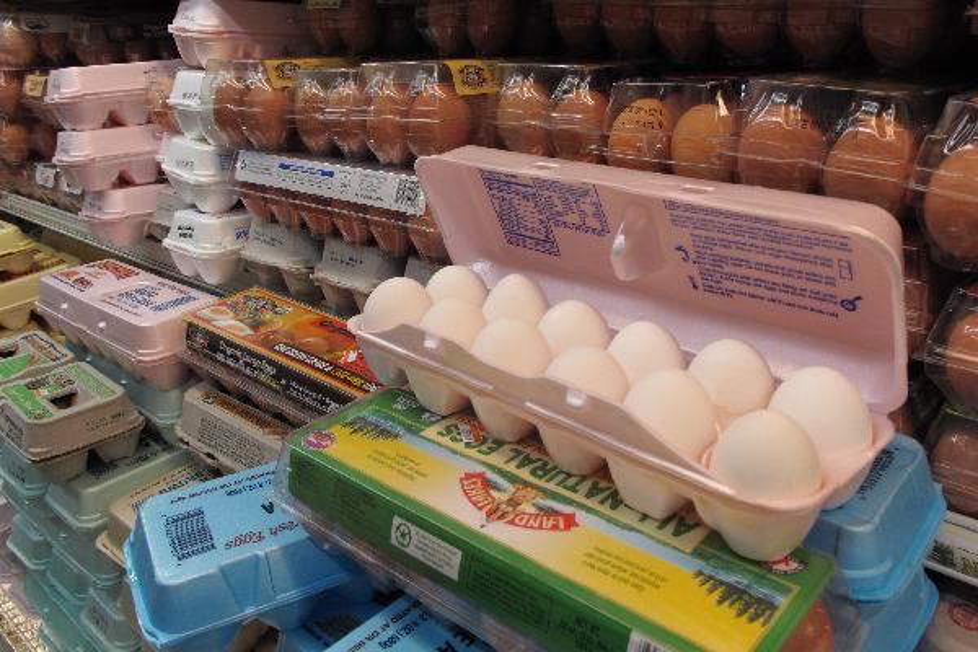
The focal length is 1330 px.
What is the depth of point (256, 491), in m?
0.917
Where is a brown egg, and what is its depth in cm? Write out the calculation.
Pixel: (871, 163)
Edge pixels: (845, 198), (900, 126)
Size in the image = √((900 − 845)² + (198 − 126)²) = 91 px
True size ≈ 4.9 cm
Distance = focal length × true size / size in the image = 1330 × 4.9 / 91 = 71.6 cm
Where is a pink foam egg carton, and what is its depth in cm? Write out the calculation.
Pixel: (677, 289)
Edge pixels: (447, 240), (902, 372)
Size in the image = √((902 − 447)² + (372 − 240)²) = 474 px
True size ≈ 26.4 cm
Distance = focal length × true size / size in the image = 1330 × 26.4 / 474 = 74.1 cm
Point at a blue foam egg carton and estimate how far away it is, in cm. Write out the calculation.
Pixel: (882, 525)
Edge pixels: (846, 594), (923, 449)
Size in the image = √((923 − 846)² + (594 − 449)²) = 164 px
True size ≈ 8.4 cm
Distance = focal length × true size / size in the image = 1330 × 8.4 / 164 = 68.1 cm
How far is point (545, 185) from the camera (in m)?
0.794
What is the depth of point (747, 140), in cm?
76.0
